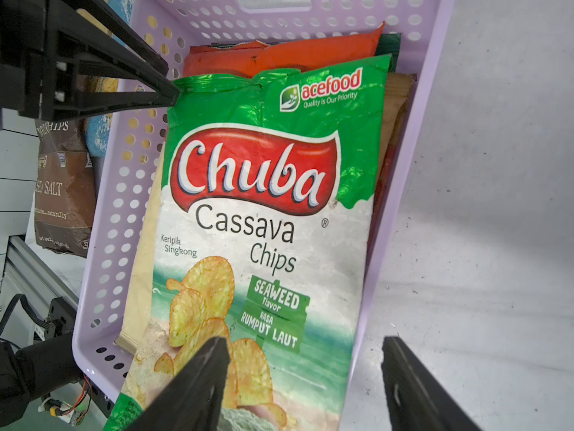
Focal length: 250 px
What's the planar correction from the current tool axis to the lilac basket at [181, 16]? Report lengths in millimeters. The gripper should go 121 millimeters left and 135 millimeters up.
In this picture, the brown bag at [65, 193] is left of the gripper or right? Pretty sure it's left.
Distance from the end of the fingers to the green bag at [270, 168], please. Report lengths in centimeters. That's about 11.3 centimeters.
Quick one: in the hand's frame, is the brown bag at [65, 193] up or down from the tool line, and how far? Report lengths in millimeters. In the gripper frame, the vertical correction needed to align with the brown bag at [65, 193] is 50 millimeters down.
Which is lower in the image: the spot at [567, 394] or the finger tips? The spot at [567, 394] is lower in the image.
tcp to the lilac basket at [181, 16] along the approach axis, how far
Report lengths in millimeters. 229 millimeters more.
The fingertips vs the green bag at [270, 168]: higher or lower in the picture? The fingertips are lower in the picture.
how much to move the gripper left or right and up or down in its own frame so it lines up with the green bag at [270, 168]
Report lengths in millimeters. The in-plane displacement from the gripper axis to the green bag at [270, 168] amounts to 25 millimeters left and 33 millimeters up.
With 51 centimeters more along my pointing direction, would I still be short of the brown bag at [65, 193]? nope
